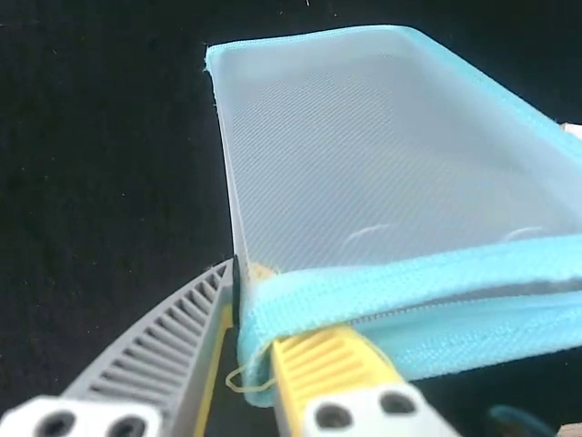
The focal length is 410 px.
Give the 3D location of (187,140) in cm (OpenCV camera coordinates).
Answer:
(-5.9, -4.6, 26.2)

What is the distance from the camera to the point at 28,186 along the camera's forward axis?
26.1 centimetres

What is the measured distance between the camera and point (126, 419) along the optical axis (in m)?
0.07

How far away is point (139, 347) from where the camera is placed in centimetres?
9.1

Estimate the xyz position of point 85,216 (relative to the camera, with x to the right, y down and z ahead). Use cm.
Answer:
(-12.2, 0.2, 26.0)

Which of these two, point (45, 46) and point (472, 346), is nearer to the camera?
point (472, 346)

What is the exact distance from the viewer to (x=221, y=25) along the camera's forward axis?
0.27 meters

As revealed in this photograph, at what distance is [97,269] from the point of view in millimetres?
258

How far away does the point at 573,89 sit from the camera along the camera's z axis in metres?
0.27

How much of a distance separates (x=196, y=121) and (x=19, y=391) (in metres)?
0.20

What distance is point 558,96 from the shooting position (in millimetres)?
265

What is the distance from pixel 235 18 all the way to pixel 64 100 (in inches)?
4.74

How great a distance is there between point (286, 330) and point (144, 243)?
18.5 centimetres

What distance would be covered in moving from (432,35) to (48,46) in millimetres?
246

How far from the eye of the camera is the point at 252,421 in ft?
0.82

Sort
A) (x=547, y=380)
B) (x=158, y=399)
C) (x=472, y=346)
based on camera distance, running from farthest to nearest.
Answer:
1. (x=547, y=380)
2. (x=472, y=346)
3. (x=158, y=399)

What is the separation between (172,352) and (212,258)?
0.17m

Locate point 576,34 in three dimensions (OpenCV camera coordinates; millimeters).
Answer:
(193, -116, 267)

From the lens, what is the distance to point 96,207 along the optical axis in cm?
26.0

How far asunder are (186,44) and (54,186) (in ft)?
0.40

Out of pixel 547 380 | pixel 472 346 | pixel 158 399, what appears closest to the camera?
pixel 158 399

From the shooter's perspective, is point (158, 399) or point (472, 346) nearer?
point (158, 399)
